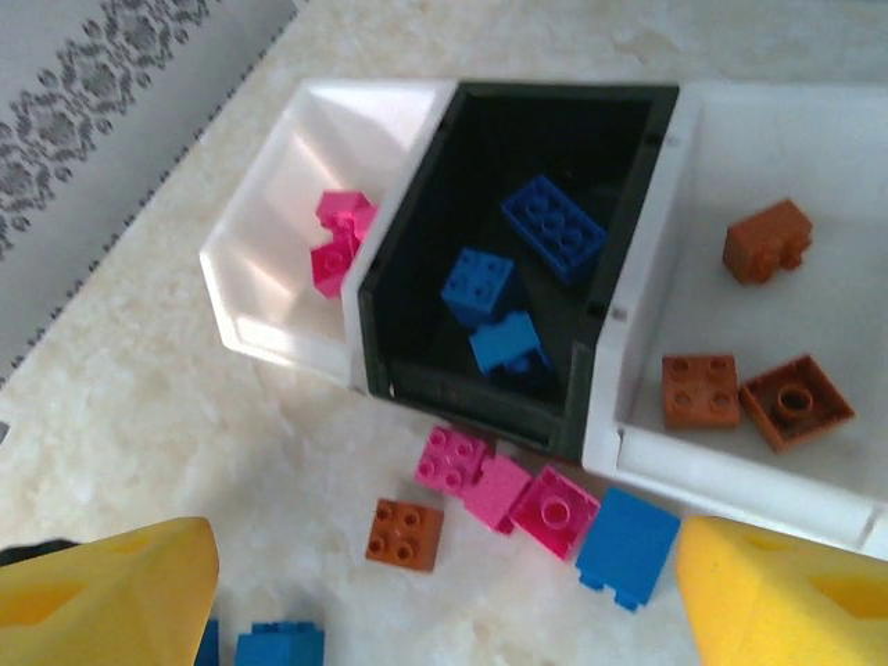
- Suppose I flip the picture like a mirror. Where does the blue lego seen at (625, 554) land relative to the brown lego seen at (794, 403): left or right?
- right
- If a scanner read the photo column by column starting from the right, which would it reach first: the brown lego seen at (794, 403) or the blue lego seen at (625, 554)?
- the brown lego
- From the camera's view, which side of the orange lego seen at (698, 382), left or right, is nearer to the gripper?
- left
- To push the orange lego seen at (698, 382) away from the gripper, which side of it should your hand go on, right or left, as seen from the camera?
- left
